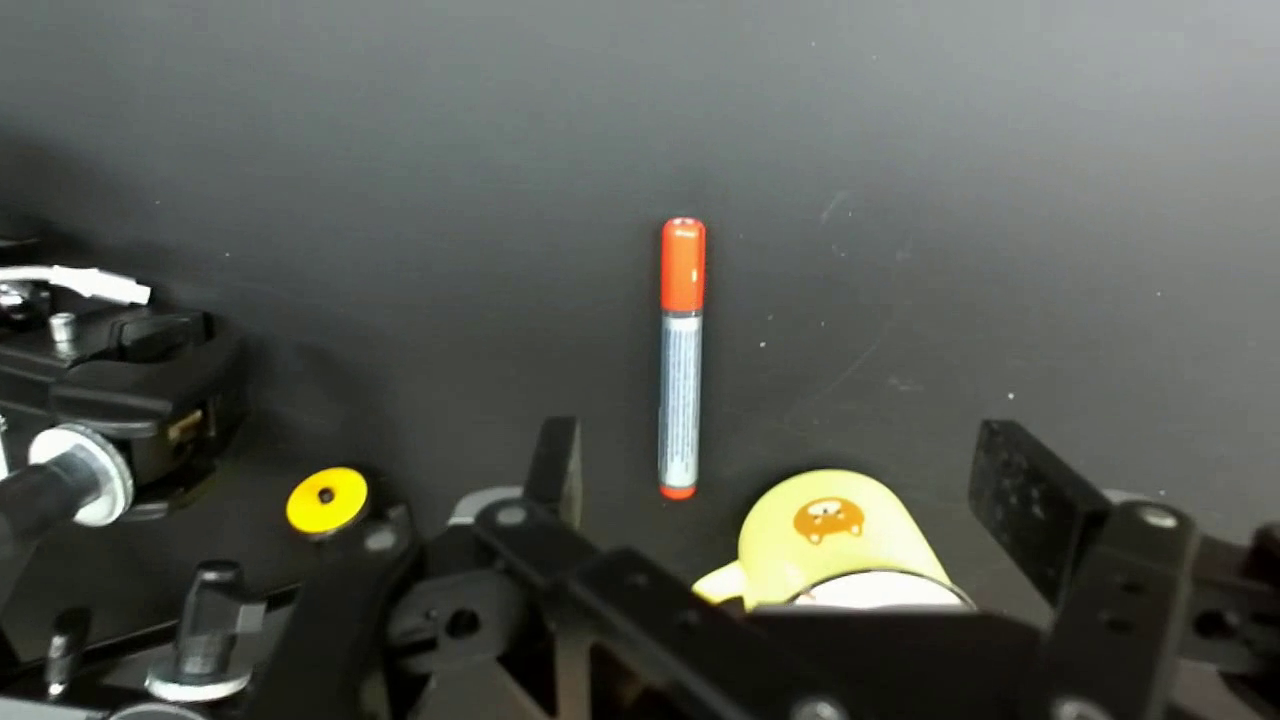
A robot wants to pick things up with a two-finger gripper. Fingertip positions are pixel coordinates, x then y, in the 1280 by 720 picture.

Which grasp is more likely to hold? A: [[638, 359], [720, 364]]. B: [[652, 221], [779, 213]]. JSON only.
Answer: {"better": "A", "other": "off_balance"}

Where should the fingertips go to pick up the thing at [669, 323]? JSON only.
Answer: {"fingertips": [[637, 360], [722, 360]]}

